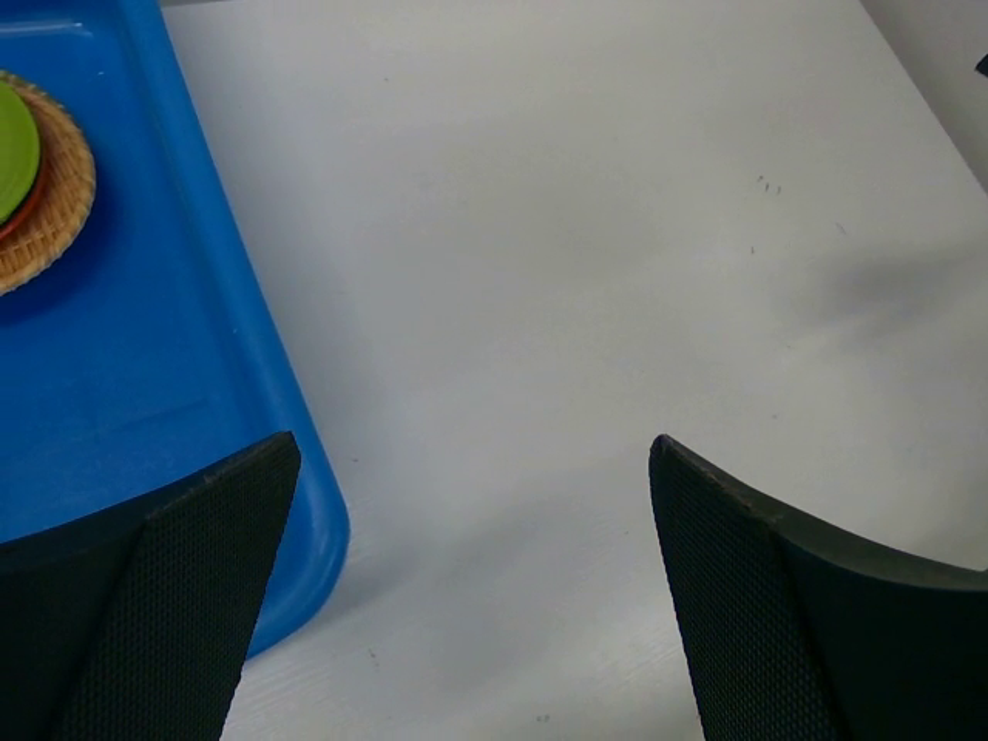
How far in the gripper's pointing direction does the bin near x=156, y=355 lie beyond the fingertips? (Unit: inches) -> 7.2 in in the pointing direction.
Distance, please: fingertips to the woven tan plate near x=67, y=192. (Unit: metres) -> About 0.377 m.
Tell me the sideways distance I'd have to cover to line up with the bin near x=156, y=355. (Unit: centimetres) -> 22.1 cm to the left, approximately.
